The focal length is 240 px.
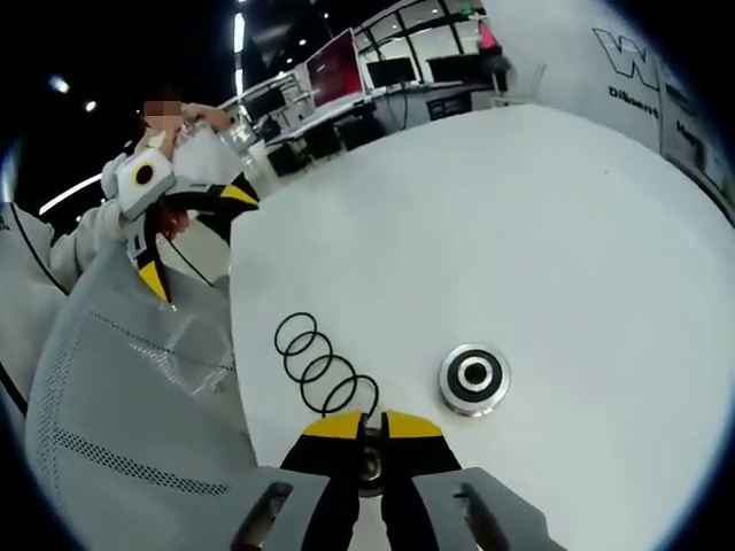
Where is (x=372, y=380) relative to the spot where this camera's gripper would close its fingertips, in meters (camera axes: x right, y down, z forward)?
(-0.002, -0.003, 0.029)

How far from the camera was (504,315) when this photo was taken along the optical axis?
154 millimetres

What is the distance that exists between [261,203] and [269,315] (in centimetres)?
36.0

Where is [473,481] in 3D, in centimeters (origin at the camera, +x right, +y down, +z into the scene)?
(2.8, 5.2, 4.7)

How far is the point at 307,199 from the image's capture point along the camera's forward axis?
39.4cm

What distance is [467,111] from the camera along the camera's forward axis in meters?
1.571

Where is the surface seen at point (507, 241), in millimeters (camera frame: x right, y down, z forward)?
(127, -47, 196)

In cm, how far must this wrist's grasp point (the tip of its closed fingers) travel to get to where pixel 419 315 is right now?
7.6

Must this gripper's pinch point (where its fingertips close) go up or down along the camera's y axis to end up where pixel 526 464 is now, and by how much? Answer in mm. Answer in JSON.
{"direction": "down", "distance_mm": 35}

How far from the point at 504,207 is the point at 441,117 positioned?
200.5 centimetres

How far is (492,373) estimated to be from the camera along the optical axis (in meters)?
0.115

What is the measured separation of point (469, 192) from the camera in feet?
0.865

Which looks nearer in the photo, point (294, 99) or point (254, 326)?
point (254, 326)

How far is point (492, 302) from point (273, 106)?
145.71 inches

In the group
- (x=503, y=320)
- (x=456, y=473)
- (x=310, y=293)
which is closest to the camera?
(x=456, y=473)

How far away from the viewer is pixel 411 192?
29.8cm

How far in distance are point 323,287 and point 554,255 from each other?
0.721 feet

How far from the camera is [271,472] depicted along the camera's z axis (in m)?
0.051

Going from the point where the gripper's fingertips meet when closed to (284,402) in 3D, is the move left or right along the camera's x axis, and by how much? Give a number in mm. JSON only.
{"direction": "left", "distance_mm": 69}

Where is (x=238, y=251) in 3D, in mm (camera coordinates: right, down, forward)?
(-217, -67, 354)

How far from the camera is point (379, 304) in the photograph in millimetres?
196

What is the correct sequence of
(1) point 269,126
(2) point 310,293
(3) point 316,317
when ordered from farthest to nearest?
(1) point 269,126
(2) point 310,293
(3) point 316,317

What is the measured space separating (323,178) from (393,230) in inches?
10.77

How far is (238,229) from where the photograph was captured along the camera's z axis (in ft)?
1.396

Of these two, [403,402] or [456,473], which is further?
[403,402]

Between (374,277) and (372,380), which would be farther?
(374,277)

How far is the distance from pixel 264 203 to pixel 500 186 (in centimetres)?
45.2
